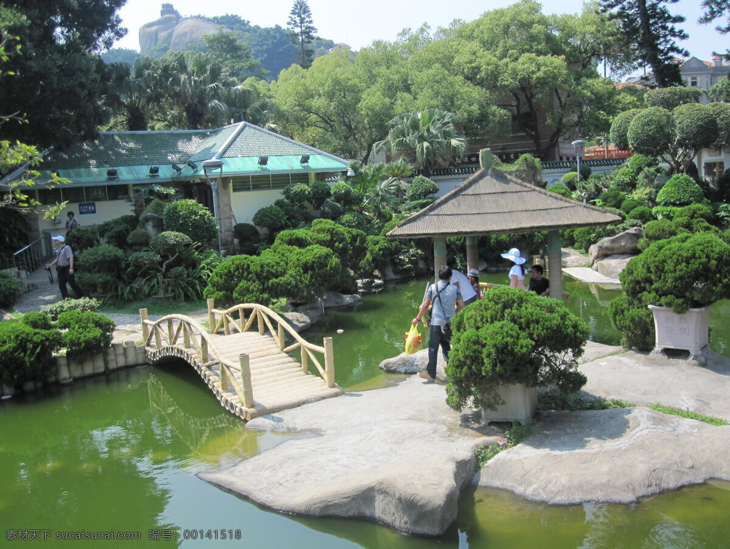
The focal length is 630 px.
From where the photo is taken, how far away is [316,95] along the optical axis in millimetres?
34875

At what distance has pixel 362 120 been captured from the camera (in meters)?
33.3

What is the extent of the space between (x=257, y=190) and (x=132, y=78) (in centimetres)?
925

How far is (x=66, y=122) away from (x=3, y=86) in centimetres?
268

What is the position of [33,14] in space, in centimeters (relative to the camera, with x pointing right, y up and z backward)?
(-906, 711, -1733)

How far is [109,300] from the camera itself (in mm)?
16531

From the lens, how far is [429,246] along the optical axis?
917 inches

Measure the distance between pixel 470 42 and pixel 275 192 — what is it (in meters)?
14.4

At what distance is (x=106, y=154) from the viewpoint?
2411 cm

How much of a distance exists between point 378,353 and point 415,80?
70.7 feet

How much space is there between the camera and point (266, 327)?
1427cm

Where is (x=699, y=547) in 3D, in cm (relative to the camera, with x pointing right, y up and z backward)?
(283, -231, -536)

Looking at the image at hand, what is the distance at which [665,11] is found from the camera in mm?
29047

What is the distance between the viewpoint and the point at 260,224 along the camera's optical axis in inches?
851

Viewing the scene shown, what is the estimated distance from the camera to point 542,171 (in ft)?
96.1

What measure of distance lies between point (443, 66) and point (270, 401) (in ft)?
87.6

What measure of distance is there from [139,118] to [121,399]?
2158cm

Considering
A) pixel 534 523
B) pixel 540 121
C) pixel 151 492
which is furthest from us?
pixel 540 121

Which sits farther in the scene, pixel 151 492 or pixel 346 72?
pixel 346 72

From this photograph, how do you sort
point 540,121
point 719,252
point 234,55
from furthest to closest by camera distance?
point 234,55
point 540,121
point 719,252

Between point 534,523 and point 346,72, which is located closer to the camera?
point 534,523

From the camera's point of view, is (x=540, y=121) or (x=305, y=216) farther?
(x=540, y=121)

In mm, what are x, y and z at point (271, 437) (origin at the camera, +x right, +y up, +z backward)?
(-1213, -2114, -8234)
